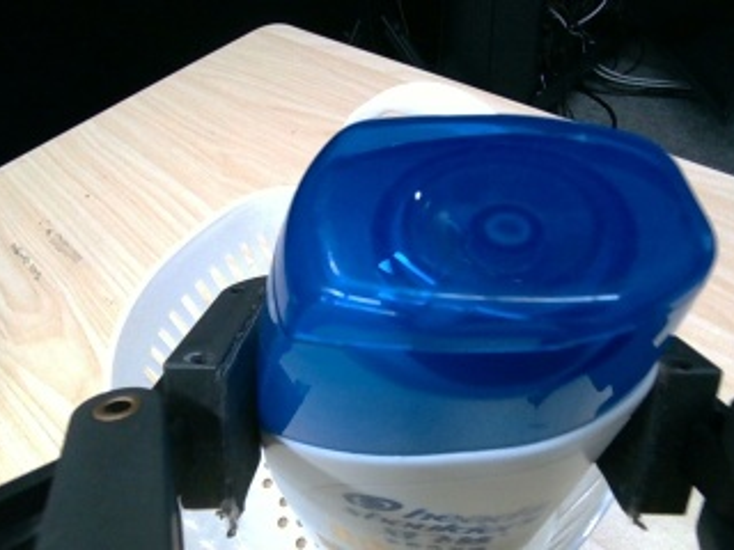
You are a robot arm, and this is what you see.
A straight line from the white bottle at [432, 482] to the point at [90, 237] would be 13.4 inches long.
Between the white bottle at [432, 482] and the point at [28, 140], the greater distance from the camera belongs to the point at [28, 140].
Along the camera's viewing axis, the point at [104, 173] is 15.2 inches out.
